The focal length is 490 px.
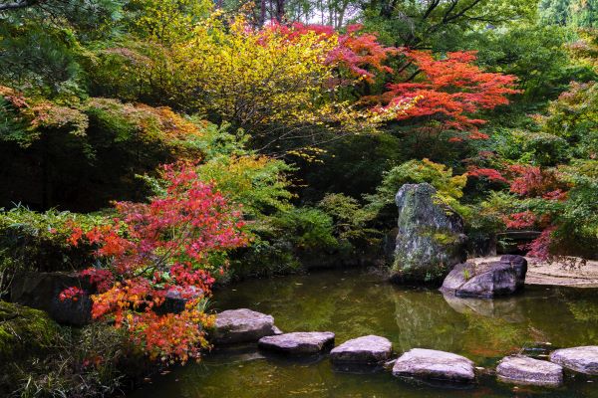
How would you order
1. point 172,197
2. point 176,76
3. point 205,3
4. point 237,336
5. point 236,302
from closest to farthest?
point 172,197 < point 237,336 < point 236,302 < point 176,76 < point 205,3

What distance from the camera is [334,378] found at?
4828 millimetres

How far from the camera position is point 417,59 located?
11570 mm

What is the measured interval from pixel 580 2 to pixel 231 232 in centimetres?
2108

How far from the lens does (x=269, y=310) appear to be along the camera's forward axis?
7.59 m

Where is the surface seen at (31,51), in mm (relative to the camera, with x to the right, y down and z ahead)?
(-1968, -1089, 3607)

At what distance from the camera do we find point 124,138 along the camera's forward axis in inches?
310

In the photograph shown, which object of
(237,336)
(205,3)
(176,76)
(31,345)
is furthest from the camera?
(205,3)

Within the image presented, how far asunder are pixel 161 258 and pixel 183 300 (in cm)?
85

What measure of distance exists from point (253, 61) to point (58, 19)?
4.72 metres

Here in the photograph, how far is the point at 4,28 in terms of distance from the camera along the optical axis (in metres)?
4.00

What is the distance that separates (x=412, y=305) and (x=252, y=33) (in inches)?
232

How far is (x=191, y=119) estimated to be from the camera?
28.1 feet

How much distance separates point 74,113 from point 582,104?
23.4 ft

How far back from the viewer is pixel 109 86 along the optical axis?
30.8ft

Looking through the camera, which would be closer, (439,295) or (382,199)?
(439,295)

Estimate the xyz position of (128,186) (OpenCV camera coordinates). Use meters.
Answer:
(-3.26, -0.24, 9.34)

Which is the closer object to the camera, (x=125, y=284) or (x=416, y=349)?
(x=125, y=284)

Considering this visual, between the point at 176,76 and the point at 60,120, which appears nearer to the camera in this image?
the point at 60,120

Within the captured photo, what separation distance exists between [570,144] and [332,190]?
6109 mm

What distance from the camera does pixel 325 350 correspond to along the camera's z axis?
5.65 m

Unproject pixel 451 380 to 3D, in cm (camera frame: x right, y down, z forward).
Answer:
(144, 171, 460)

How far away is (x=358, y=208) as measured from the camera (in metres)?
12.6
